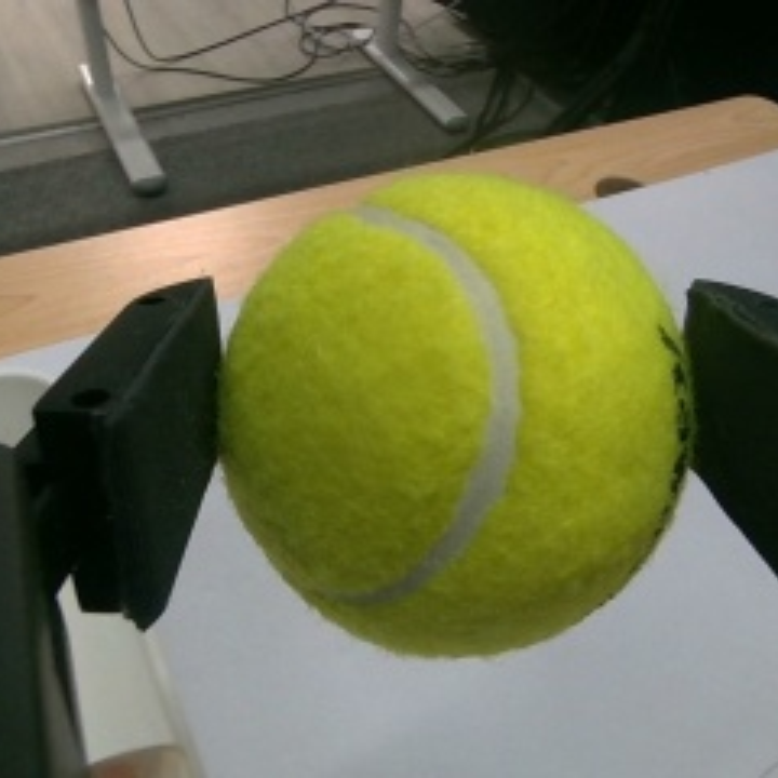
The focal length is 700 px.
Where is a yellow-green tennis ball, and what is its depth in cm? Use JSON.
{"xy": [455, 413], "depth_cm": 8.0}
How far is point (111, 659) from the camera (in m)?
0.24
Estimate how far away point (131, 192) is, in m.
1.50
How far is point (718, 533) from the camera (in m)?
0.31
